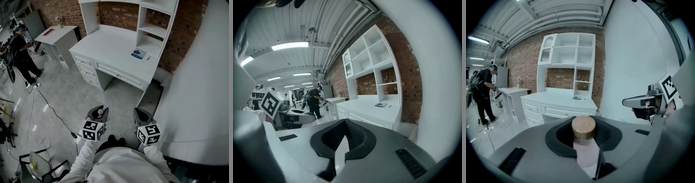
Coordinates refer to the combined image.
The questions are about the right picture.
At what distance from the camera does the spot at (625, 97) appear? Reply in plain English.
I'd say 48.6 cm.

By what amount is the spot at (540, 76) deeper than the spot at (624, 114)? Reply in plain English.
Estimated 43.1 cm.

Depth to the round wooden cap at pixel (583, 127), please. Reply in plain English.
Roughly 6.9 cm.

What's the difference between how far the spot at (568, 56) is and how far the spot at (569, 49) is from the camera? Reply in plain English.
The spot at (568, 56) sits 16.6 cm further back.

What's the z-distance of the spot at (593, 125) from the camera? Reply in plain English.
7.4 cm.

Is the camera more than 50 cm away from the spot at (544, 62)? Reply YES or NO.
YES

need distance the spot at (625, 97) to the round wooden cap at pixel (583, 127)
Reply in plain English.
Estimated: 63.4 cm.

